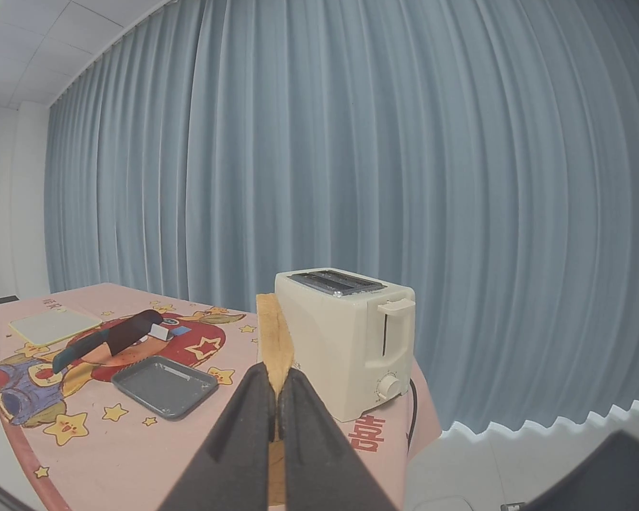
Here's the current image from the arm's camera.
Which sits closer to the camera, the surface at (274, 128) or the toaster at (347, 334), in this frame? The toaster at (347, 334).
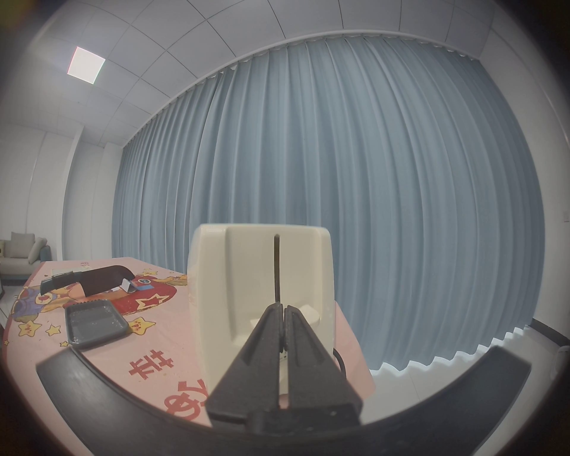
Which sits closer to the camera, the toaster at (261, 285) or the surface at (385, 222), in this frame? The toaster at (261, 285).
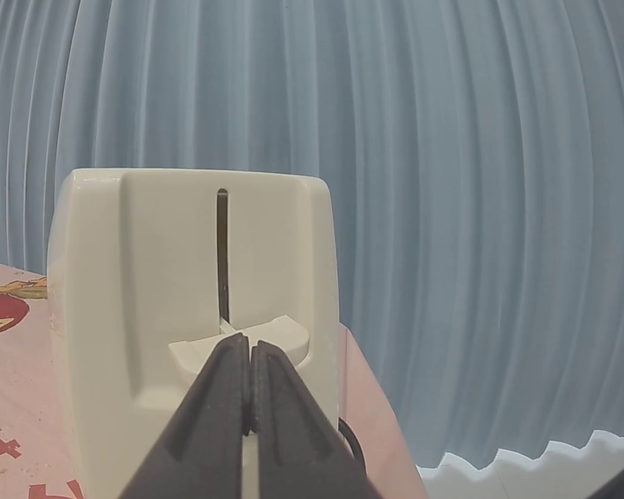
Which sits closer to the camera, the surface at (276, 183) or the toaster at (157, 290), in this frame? The toaster at (157, 290).
